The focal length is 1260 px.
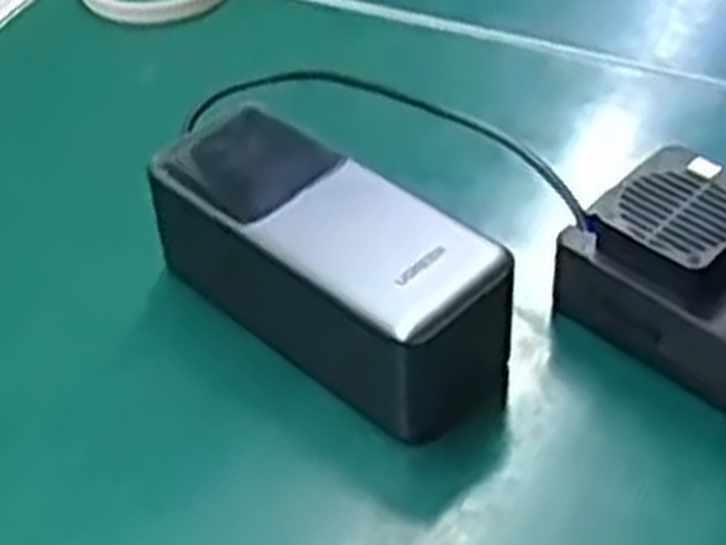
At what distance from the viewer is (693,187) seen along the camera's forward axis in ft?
1.38

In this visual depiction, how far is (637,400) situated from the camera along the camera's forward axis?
0.42 metres

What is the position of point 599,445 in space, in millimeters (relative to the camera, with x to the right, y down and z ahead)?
(76, 55, 407)

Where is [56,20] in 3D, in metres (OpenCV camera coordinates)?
(-0.143, -0.117, 0.579)

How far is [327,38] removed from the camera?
1.883ft

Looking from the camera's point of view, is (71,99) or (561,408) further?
(71,99)

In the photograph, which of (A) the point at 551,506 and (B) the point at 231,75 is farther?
(B) the point at 231,75

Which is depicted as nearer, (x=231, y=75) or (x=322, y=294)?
(x=322, y=294)

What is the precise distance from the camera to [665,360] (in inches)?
16.46

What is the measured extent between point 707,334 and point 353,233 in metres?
0.12

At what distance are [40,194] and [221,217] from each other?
105mm

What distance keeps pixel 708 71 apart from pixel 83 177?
27.0cm

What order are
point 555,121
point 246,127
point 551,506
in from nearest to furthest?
point 551,506
point 246,127
point 555,121

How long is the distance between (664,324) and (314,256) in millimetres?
116

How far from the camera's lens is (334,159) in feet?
1.42

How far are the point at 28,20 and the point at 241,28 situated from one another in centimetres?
9.7

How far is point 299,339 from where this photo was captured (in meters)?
0.41

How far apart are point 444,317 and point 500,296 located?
0.089 feet

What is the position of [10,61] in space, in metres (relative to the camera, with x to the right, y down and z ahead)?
(-0.154, -0.092, 0.545)

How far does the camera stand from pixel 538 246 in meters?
0.48

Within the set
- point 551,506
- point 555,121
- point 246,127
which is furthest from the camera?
point 555,121

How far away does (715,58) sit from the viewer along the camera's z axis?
54.6 cm

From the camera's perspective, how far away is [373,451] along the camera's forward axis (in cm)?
40.7
